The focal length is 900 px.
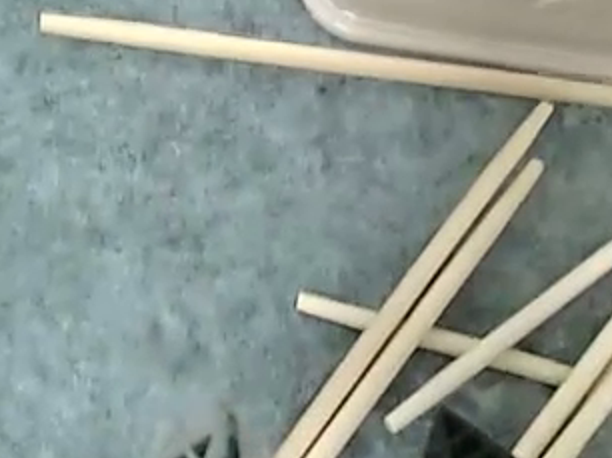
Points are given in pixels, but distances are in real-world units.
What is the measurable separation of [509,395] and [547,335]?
1.8 cm

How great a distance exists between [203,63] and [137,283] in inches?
2.33

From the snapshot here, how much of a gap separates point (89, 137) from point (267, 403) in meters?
0.079

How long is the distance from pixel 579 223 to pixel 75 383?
0.131 metres

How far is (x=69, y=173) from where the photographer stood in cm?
22.5

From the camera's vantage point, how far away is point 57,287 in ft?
0.709

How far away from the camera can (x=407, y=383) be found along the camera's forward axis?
0.705ft

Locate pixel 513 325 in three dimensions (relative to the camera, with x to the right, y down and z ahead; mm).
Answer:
(51, 23, 218)

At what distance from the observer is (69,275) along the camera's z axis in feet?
0.713

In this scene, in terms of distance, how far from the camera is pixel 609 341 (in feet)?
0.709

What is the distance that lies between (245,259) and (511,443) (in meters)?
0.078

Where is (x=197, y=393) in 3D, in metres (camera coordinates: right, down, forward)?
(-0.026, 0.038, 0.211)

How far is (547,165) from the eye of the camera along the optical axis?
0.769 feet

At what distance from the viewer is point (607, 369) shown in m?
0.218

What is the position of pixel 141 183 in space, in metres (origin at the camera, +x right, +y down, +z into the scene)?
(-0.040, -0.011, 0.225)

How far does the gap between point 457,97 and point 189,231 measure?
0.078 metres

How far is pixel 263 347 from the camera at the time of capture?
215 millimetres

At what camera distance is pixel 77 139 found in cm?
22.7
